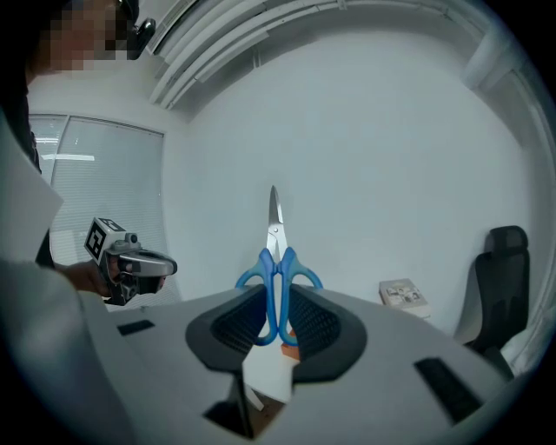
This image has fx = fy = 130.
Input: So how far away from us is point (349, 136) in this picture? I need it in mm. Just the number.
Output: 565
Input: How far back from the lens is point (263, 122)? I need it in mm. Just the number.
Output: 782
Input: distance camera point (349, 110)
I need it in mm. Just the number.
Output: 539
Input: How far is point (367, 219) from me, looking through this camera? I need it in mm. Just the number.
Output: 575
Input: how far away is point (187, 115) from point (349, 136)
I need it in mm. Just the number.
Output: 1794
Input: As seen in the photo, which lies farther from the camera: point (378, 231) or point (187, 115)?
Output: point (187, 115)
